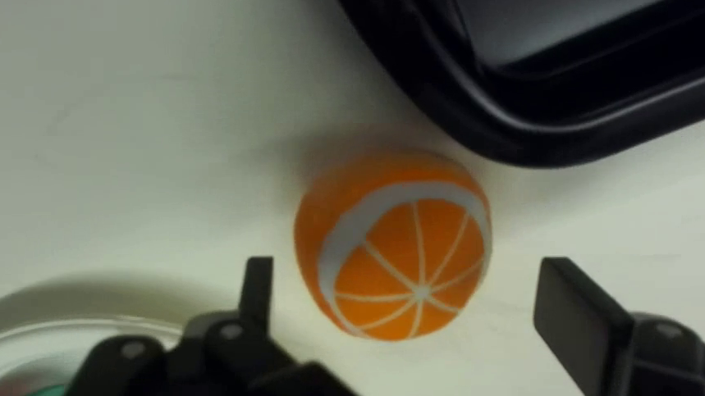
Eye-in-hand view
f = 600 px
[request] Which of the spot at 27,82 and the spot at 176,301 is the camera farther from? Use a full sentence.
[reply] Of the spot at 27,82 and the spot at 176,301, the camera is farther from the spot at 176,301.
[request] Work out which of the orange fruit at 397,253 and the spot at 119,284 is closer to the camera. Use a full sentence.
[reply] Between the orange fruit at 397,253 and the spot at 119,284, the one closer to the camera is the orange fruit at 397,253.
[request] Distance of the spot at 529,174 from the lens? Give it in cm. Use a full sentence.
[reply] From the viewpoint of this photo, the spot at 529,174 is 19.3 cm away.
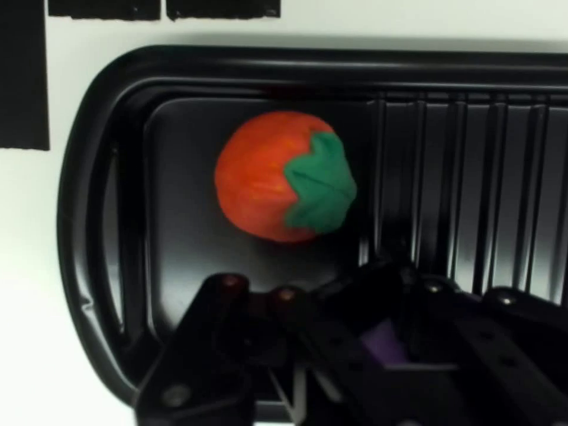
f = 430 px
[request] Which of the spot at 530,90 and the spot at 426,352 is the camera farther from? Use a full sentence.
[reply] Of the spot at 530,90 and the spot at 426,352, the camera is farther from the spot at 530,90.
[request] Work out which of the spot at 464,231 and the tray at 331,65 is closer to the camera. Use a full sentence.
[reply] Between the spot at 464,231 and the tray at 331,65, the one closer to the camera is the tray at 331,65.
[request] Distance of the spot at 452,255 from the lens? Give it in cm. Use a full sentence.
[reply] From the viewpoint of this photo, the spot at 452,255 is 20.0 cm away.
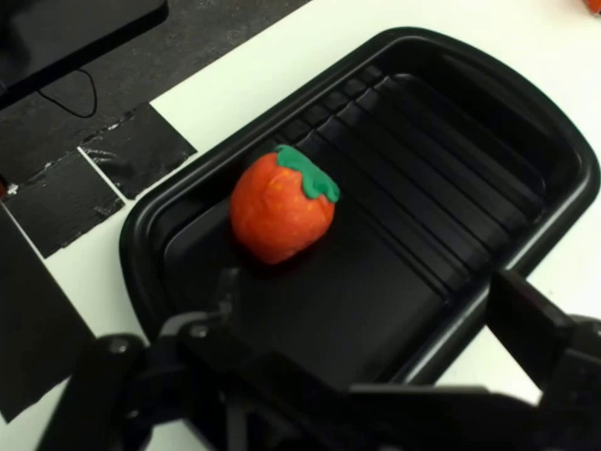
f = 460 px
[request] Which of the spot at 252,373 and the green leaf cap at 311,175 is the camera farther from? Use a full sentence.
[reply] Of the spot at 252,373 and the green leaf cap at 311,175, the camera is farther from the green leaf cap at 311,175.
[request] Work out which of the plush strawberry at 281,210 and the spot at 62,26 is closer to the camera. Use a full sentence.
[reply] Between the plush strawberry at 281,210 and the spot at 62,26, the one closer to the camera is the plush strawberry at 281,210.
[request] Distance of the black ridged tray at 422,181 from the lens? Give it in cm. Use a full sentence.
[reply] From the viewpoint of this photo, the black ridged tray at 422,181 is 27.4 cm away.
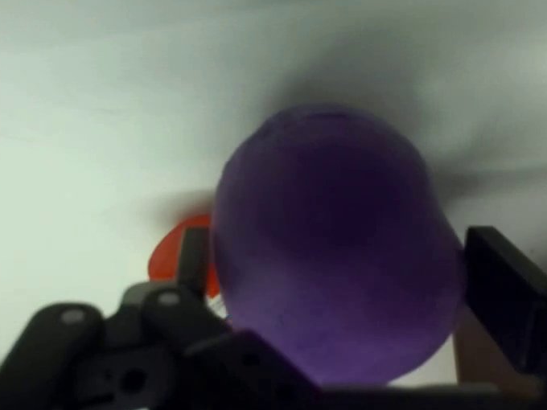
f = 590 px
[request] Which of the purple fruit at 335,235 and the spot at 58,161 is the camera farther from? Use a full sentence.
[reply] Of the purple fruit at 335,235 and the spot at 58,161, the camera is farther from the spot at 58,161.
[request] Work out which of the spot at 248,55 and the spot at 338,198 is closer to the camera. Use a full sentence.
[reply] Between the spot at 248,55 and the spot at 338,198, the one closer to the camera is the spot at 338,198.
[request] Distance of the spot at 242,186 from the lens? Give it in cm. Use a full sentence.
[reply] From the viewpoint of this photo, the spot at 242,186 is 15.3 cm away.
